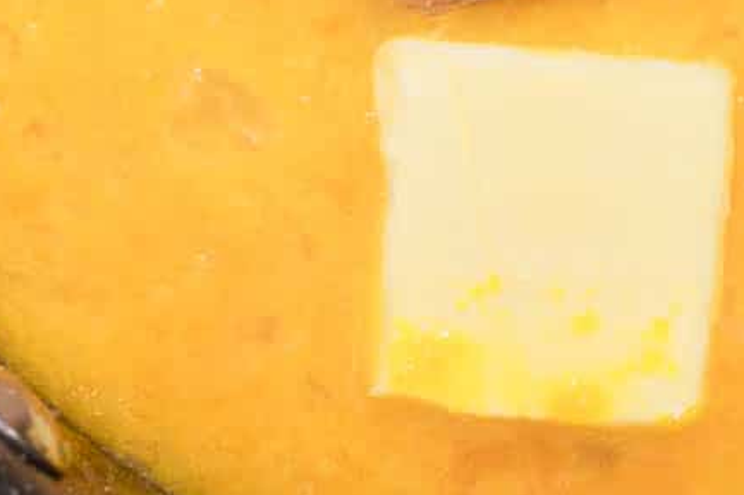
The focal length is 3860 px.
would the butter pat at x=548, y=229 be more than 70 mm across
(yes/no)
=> no
